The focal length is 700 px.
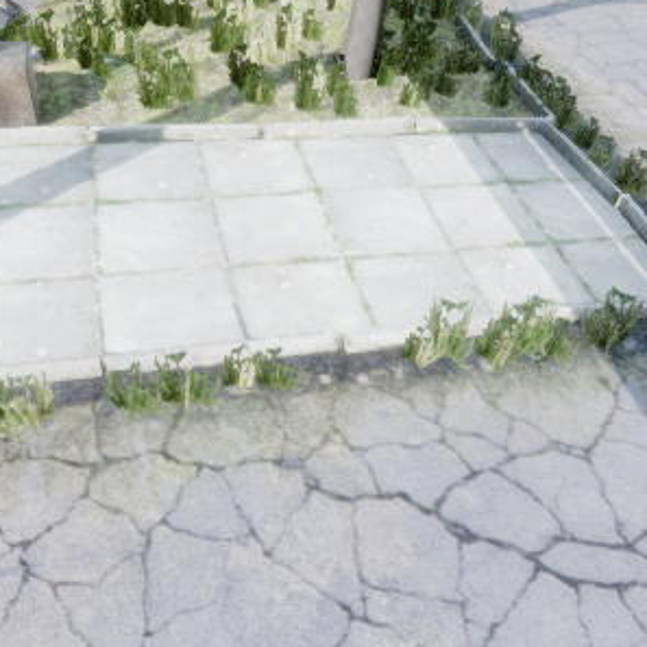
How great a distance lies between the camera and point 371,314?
5.47 meters

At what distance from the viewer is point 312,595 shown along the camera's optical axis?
3.73 m

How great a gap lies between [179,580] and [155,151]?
176 inches

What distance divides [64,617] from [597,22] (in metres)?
11.0

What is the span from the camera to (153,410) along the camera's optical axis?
4525 millimetres

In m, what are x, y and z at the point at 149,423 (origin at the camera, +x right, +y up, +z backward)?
(-1.12, -0.66, -4.48)

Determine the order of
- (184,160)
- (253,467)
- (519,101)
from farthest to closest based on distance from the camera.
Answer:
(519,101)
(184,160)
(253,467)

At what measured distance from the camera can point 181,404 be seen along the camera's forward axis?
4627 mm

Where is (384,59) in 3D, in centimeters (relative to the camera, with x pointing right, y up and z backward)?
(70, 298, -820)

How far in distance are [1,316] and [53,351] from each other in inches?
21.3

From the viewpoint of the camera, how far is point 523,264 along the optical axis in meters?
6.16

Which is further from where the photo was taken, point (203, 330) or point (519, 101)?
point (519, 101)

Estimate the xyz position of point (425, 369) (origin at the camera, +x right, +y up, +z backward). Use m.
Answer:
(0.75, -0.35, -5.09)

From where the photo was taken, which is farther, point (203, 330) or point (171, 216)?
point (171, 216)

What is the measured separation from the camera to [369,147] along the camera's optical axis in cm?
739

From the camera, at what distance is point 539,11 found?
10.9 meters

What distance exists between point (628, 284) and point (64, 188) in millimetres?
5034

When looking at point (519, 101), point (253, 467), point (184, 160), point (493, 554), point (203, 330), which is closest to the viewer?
point (493, 554)

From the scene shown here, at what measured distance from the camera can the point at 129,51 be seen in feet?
26.3

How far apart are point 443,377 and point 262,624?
7.32ft

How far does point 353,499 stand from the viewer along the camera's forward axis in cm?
421

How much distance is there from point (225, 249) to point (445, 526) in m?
2.98

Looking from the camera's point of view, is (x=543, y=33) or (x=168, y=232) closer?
(x=168, y=232)
